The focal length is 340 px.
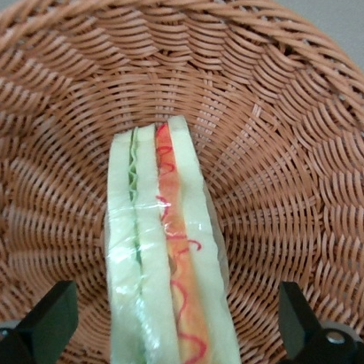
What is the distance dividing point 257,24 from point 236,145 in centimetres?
7.7

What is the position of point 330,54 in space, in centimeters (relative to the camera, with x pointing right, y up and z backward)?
(7.4, 6.4, -16.7)

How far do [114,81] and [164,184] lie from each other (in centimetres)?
8.7

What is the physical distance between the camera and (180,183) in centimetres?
17.4

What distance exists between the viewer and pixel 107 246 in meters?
0.165

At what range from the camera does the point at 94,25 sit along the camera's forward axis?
0.612ft

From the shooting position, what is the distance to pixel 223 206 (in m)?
0.231

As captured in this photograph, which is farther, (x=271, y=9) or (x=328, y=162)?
(x=328, y=162)

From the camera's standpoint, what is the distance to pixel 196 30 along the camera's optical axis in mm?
188

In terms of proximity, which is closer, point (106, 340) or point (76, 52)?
point (76, 52)

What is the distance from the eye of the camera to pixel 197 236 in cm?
15.8

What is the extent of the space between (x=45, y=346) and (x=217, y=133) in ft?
0.493

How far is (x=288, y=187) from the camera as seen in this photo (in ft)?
0.735

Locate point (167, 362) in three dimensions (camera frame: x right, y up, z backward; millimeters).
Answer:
(-5, -69, -132)

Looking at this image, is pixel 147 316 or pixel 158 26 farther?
pixel 158 26

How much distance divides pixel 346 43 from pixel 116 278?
200 mm

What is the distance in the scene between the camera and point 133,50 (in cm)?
20.7
